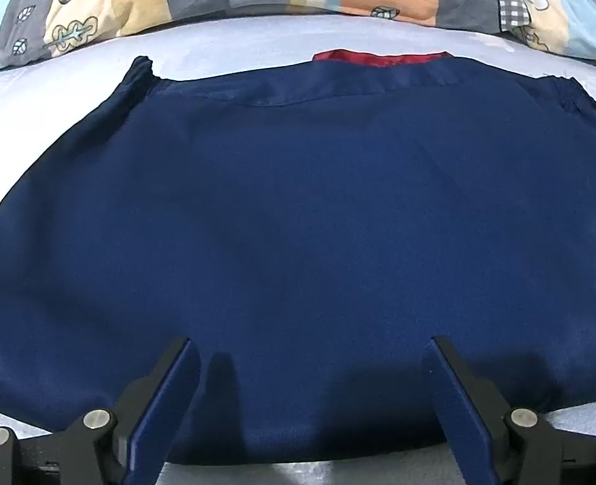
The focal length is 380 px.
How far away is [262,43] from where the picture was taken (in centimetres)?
44.6

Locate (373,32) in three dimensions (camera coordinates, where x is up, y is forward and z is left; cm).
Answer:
(30.7, 48.1, -10.9)

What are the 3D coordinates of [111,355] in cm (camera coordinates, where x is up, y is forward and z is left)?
(-3.8, 11.3, 6.4)

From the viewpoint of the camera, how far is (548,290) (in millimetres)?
131

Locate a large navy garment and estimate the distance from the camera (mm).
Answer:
[329,234], 153 mm

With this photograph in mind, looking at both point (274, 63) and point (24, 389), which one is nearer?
point (24, 389)

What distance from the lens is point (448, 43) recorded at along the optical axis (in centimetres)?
46.5

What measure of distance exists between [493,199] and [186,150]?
15.7 cm

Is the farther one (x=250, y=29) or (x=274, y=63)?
(x=250, y=29)

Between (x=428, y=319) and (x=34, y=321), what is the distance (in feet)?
0.49

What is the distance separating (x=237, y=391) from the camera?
0.11 metres

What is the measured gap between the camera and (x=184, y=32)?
20.36 inches

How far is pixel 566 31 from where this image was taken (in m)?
0.46

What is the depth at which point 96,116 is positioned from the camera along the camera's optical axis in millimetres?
216

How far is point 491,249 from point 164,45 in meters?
0.52

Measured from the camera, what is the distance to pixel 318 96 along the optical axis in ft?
0.75

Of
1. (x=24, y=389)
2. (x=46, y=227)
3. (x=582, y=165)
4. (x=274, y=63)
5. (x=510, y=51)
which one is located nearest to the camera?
(x=24, y=389)

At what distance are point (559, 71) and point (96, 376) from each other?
651 millimetres
